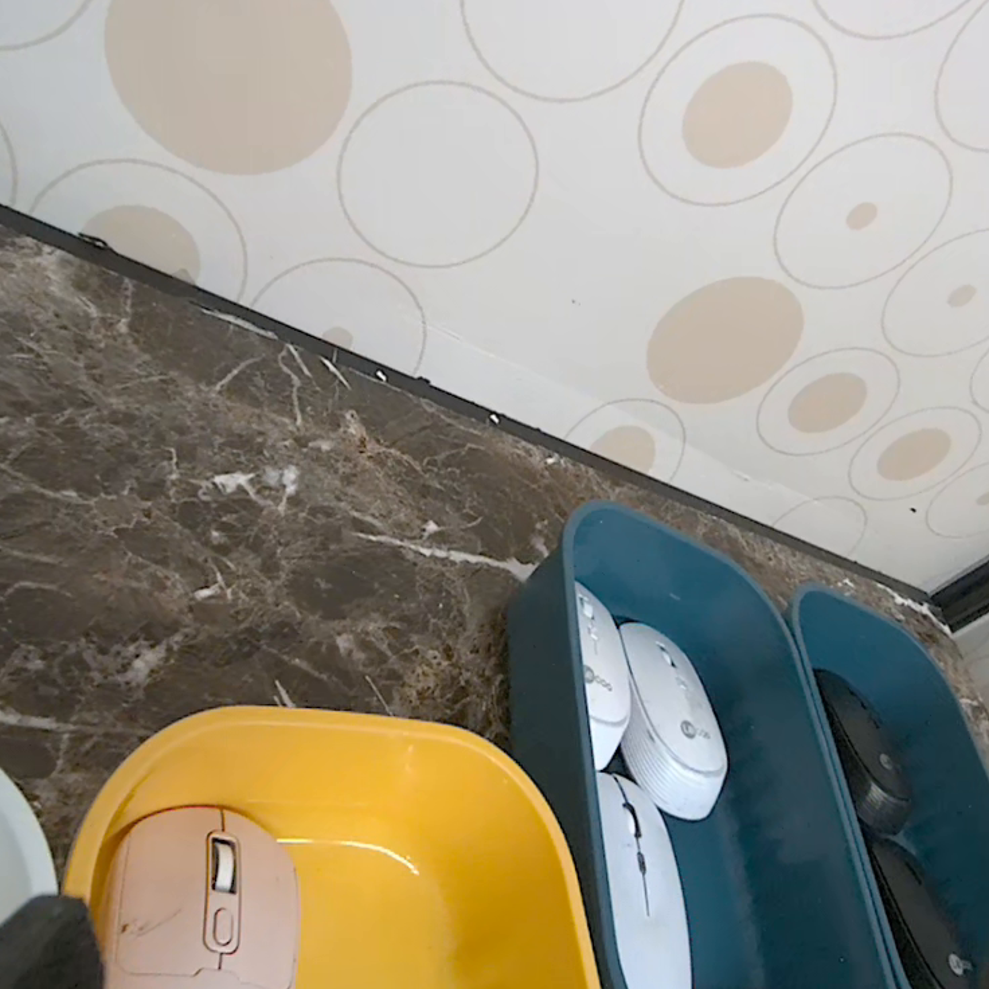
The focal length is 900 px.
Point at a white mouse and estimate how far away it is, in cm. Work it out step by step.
Pixel: (614, 712)
Edge pixels: (597, 597), (614, 752)
Apparent size = √((614 - 597)² + (752 - 597)²) = 156 px
Physical size ≈ 7.4 cm
Depth = focal length × physical size / apparent size = 900 × 7.4 / 156 = 42.7 cm
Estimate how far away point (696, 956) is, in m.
0.406
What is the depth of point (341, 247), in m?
0.488
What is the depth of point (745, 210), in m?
0.517
